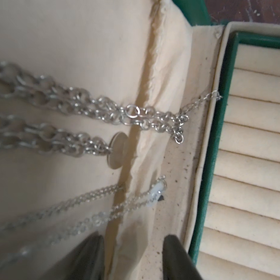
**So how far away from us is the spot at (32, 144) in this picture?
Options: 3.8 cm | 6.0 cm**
6.0 cm

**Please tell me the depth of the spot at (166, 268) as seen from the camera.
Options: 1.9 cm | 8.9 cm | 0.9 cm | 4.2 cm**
8.9 cm

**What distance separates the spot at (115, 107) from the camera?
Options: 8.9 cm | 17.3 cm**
8.9 cm

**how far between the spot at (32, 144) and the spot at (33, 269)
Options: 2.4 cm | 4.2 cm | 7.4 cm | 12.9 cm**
4.2 cm

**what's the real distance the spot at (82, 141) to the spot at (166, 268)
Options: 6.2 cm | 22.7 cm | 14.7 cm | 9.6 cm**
6.2 cm

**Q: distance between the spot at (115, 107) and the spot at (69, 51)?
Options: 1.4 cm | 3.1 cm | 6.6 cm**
3.1 cm

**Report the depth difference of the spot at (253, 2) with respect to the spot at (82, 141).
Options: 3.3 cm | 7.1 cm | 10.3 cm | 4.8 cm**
10.3 cm

